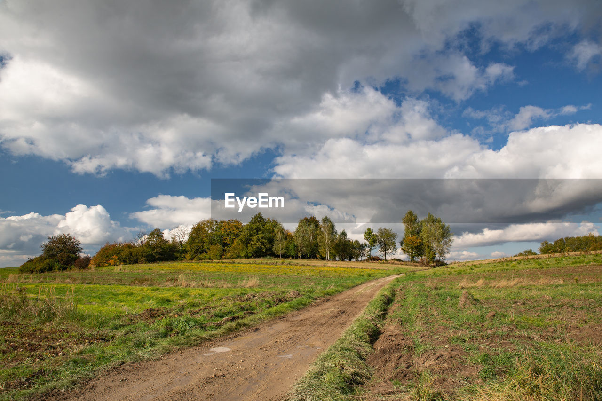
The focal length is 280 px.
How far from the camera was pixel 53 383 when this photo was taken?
6.18 m

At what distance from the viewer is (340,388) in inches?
228

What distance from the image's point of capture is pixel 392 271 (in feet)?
196

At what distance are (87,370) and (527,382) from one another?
9.32 metres

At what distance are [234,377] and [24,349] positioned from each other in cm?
701

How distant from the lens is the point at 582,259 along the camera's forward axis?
128 ft

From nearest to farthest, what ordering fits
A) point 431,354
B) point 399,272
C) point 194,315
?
1. point 431,354
2. point 194,315
3. point 399,272

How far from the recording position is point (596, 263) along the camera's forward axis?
3438cm

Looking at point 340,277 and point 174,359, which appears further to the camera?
point 340,277

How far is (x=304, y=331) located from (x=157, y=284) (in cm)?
2556

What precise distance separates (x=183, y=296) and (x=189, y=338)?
11383 mm

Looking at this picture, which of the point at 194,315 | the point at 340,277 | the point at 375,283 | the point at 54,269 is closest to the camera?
the point at 194,315

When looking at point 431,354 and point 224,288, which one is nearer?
point 431,354

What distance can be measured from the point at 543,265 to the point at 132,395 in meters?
49.0

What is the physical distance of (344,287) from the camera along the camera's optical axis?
27.0 meters

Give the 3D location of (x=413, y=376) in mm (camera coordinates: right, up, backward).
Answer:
(2477, -3884, -6215)

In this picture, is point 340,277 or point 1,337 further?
point 340,277

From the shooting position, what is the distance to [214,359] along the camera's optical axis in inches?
306

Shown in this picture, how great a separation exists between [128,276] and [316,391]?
47477 mm

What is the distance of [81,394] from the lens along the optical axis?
5.82 metres

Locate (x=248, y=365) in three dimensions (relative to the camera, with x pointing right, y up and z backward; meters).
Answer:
(-1.36, -4.27, -7.25)

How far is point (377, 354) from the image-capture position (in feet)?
25.5

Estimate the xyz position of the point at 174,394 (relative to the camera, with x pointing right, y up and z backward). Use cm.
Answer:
(-256, -392, -570)
